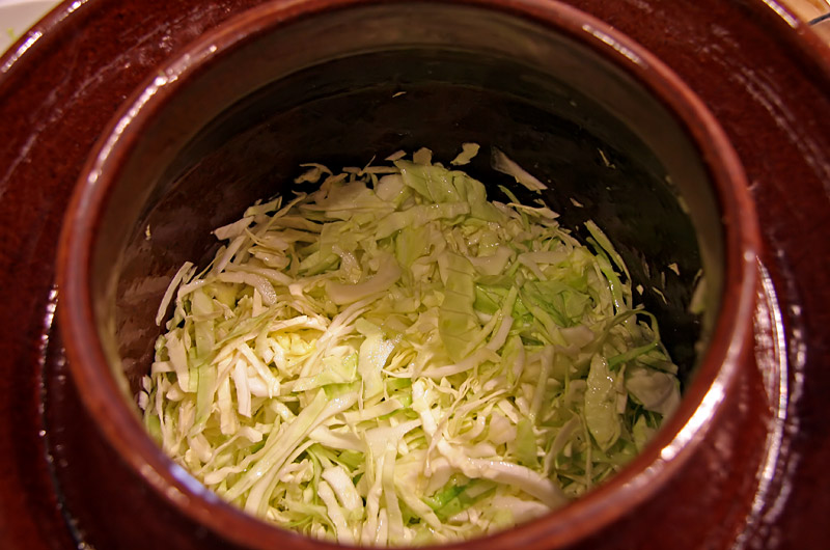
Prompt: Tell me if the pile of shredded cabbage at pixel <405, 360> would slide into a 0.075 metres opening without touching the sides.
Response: Nope.

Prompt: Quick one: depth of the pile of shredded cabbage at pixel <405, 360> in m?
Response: 0.367 metres.

